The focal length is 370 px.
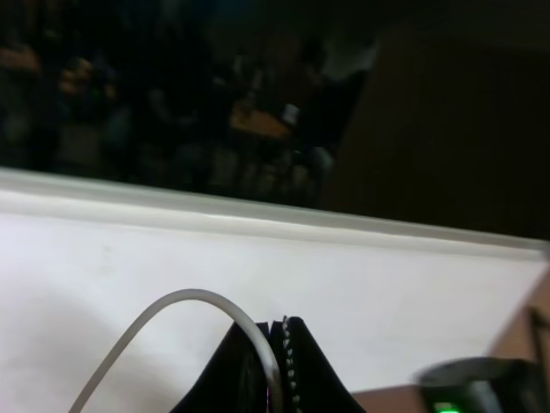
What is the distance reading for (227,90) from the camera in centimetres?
47.0

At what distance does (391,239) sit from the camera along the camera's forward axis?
1.932 feet

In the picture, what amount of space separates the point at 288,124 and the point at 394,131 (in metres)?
0.184

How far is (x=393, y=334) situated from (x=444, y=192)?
28.9cm

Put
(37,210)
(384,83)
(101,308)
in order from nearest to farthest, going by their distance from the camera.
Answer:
(37,210) → (101,308) → (384,83)

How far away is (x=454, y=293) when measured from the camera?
28.84 inches

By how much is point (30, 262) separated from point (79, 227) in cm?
6.4

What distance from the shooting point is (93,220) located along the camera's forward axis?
0.389m

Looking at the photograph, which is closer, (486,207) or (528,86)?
(528,86)

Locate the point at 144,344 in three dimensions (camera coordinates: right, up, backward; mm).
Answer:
(-178, -189, -504)

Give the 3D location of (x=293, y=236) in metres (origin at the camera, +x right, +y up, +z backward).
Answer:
(0.025, -0.041, -0.507)

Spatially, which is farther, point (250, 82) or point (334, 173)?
point (334, 173)

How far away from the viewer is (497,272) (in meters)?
0.757

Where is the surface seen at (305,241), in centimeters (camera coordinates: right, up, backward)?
(4.2, -4.8, -51.8)

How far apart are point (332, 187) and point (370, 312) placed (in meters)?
0.238

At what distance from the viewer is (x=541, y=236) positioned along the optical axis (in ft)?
2.849

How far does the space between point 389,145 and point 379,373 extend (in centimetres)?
48.5

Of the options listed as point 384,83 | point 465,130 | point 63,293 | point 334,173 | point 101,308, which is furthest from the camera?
point 465,130

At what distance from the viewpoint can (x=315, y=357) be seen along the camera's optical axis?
72 millimetres

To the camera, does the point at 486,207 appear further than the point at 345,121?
Yes

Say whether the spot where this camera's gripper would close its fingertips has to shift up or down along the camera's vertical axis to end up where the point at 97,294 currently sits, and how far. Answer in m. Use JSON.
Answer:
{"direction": "down", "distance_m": 0.070}

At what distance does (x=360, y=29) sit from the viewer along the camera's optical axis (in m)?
0.493

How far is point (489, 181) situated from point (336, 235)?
0.393 m

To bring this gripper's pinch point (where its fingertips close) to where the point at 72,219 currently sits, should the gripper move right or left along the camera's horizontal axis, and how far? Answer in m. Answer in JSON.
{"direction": "left", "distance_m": 0.207}

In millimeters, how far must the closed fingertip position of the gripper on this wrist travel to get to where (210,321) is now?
460

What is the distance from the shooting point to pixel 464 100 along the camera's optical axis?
610mm

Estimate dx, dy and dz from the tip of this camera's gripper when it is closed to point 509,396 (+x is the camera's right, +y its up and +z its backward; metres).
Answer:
(0.131, -0.070, -0.109)
